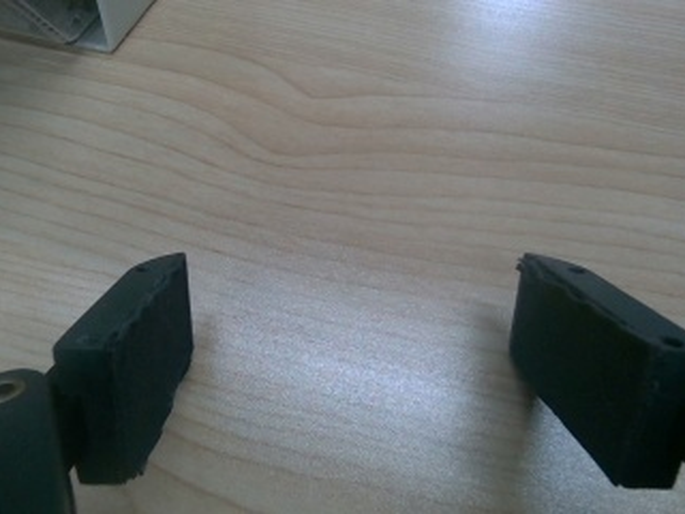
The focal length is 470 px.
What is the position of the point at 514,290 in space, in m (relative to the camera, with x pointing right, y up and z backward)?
(0.043, -0.008, -0.121)

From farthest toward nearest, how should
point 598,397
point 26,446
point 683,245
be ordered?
point 683,245 > point 598,397 > point 26,446

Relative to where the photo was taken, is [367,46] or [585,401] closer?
[585,401]

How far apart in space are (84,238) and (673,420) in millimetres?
127

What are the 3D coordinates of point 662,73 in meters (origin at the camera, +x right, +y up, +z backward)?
(0.103, 0.059, -0.157)

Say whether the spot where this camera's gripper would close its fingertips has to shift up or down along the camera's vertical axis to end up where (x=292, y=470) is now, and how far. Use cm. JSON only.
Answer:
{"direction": "down", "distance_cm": 3.8}

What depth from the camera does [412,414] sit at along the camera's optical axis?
10.4 centimetres

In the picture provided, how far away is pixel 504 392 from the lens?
0.355 ft

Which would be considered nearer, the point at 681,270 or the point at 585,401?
the point at 585,401

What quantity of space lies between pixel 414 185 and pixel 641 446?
8.3 centimetres

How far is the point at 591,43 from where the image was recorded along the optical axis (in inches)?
6.41

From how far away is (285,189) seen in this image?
12.9 cm

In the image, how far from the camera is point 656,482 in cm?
6.9

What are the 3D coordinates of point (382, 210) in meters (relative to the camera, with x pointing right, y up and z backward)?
(0.010, 0.013, -0.128)

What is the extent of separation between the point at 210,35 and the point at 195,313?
4.00 inches

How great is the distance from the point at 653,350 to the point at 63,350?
7.9cm

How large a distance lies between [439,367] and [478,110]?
0.270 feet

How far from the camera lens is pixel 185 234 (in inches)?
4.73

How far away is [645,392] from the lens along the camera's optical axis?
65mm

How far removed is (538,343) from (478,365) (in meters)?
0.026

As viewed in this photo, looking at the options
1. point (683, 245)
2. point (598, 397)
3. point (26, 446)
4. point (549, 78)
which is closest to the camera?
point (26, 446)

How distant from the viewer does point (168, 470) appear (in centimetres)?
9.5

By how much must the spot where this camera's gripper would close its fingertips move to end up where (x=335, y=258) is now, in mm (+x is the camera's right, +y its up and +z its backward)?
(-3, 6, -7)

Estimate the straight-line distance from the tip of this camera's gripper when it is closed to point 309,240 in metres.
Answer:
0.017

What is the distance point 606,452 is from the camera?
0.071m

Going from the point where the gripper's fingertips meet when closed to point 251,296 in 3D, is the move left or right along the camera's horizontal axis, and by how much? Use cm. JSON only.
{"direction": "left", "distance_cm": 2.4}

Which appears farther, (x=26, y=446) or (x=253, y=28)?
(x=253, y=28)
